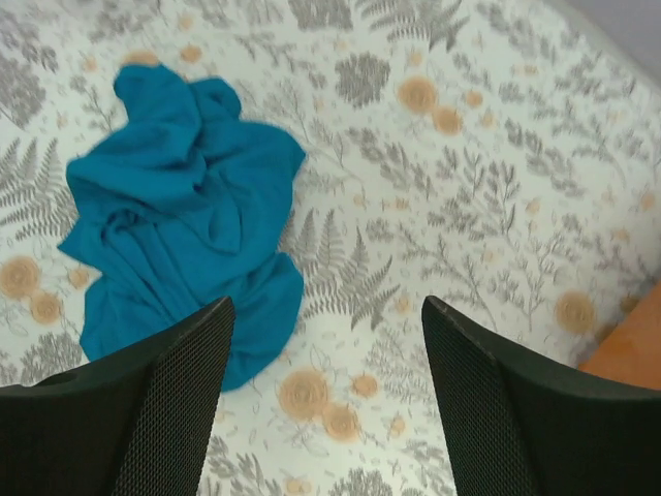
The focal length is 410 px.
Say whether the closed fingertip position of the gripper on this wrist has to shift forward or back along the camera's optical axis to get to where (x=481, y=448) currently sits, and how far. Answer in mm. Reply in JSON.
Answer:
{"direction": "back", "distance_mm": 57}

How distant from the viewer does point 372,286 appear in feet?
1.251

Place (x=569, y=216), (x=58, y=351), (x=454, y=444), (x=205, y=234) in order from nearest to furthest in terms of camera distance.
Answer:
(x=454, y=444), (x=205, y=234), (x=58, y=351), (x=569, y=216)

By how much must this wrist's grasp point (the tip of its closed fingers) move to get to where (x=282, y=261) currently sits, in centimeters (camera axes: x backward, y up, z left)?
(-19.5, 1.1, 4.0)

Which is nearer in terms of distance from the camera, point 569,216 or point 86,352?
point 86,352

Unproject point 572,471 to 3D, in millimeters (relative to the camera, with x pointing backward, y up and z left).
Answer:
(-61, -33, -37)

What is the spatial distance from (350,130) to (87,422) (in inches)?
14.97

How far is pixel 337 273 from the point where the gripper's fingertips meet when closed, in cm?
23.4

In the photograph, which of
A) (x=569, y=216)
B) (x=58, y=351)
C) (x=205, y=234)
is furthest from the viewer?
(x=569, y=216)

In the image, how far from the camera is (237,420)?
360mm

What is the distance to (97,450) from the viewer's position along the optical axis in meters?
0.065

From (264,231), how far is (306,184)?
86mm

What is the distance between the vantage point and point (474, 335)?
0.340 ft

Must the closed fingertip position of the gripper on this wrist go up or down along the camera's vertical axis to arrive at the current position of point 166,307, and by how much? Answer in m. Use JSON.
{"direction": "down", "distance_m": 0.025}

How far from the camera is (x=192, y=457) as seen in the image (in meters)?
0.108

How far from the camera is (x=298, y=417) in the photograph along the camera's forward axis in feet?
1.186

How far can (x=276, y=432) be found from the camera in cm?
35.9

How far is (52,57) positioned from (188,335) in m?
0.460

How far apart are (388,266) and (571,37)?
0.319 m

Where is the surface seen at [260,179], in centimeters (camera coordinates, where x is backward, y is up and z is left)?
(-35.4, 6.4, 6.1)

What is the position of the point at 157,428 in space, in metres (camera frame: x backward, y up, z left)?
(-0.086, -0.038, 0.037)

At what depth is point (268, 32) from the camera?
424 millimetres

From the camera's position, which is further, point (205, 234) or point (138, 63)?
point (138, 63)

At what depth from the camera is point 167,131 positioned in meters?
0.349

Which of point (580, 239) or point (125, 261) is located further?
point (580, 239)

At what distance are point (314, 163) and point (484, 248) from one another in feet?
0.605

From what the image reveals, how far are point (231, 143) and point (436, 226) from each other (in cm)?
20.6
